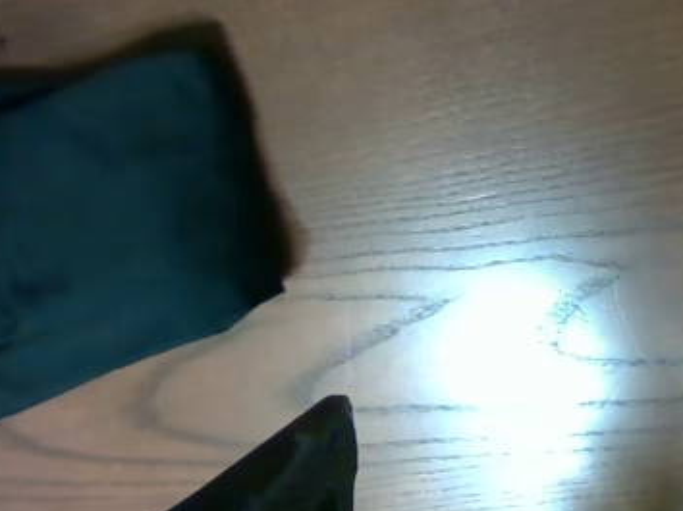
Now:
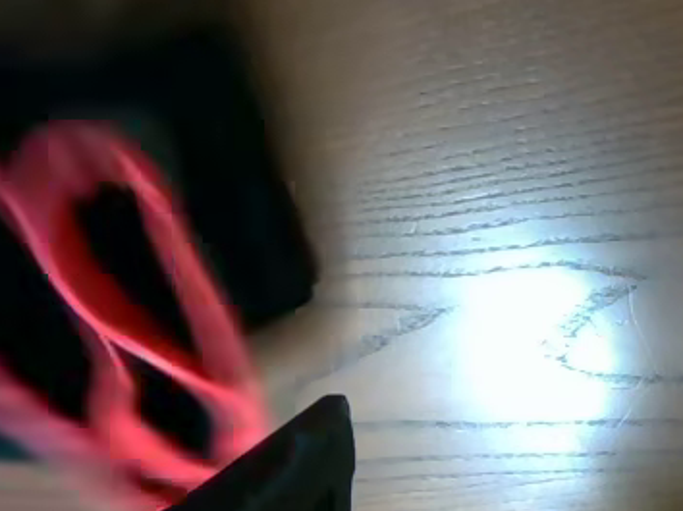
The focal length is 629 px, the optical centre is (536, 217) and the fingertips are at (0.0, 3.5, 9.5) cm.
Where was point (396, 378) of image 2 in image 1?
[405, 365]
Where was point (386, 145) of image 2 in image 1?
[398, 153]
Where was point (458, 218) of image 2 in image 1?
[461, 217]
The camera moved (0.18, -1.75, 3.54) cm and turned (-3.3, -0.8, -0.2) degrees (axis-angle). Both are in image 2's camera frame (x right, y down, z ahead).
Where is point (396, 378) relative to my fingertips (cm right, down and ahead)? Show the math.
In image 1: (405, 365)
Lens distortion: small
With the camera's turn undone = (405, 365) rotated by (3.3, 0.8, 0.2) degrees = (415, 326)
Parallax in y = 326 - 378 = -52 px
Pixels from centre = 326 - 217 = 109 px
Depth = (focal length * move down - pixels from centre * move ahead) / parallax = (629 * (-1.75) - 109 * 3.54) / (-52) = (-1100.75 - 385.86) / (-52) = -1486.61 / (-52) = 28.6 cm
Right of the camera = (x - centre x) * depth / focal length = (396 - 536) * 28.6 / 629 = -6.4 cm
Down from the camera = (y - centre y) * depth / focal length = (378 - 217) * 28.6 / 629 = 7.3 cm
From the fingertips = (right, down, depth) - fingertips = (-6.4, 7.3, 28.6) - (0.0, 3.5, 9.5) = (-6.4, 3.8, 19.1) cm
Would the fingertips close on that exact spot? no
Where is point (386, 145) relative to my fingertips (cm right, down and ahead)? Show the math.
In image 1: (398, 153)
Lens distortion: small
With the camera's turn undone = (398, 153) rotated by (3.3, 0.8, 0.2) degrees = (406, 116)
Parallax in y = 116 - 145 = -29 px
Pixels from centre = 116 - 217 = -101 px
Depth = (focal length * move down - pixels from centre * move ahead) / parallax = (629 * (-1.75) - (-101) * 3.54) / (-29) = (-1100.75 - (-357.54)) / (-29) = -743.21 / (-29) = 25.6 cm
Right of the camera = (x - centre x) * depth / focal length = (386 - 536) * 25.6 / 629 = -6.1 cm
Down from the camera = (y - centre y) * depth / focal length = (145 - 217) * 25.6 / 629 = -2.9 cm
From the fingertips = (right, down, depth) - fingertips = (-6.1, -2.9, 25.6) - (0.0, 3.5, 9.5) = (-6.1, -6.4, 16.1) cm
Would the fingertips close on that exact spot? no
